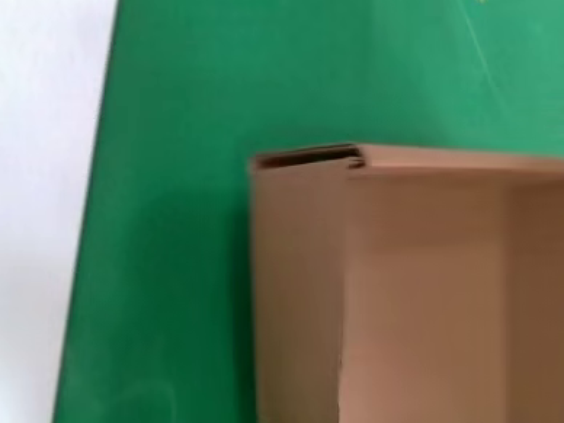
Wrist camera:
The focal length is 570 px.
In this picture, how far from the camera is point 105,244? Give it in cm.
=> About 19.8 centimeters from the camera.
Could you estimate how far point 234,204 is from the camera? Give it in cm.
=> Looks like 23.0 centimeters.
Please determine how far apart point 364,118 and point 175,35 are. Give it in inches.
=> My estimate is 4.0 inches.
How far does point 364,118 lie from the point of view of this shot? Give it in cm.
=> It's 28.2 centimeters away.
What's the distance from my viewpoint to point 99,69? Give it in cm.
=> 20.8 centimeters.
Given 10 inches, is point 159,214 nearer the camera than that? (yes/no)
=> Yes
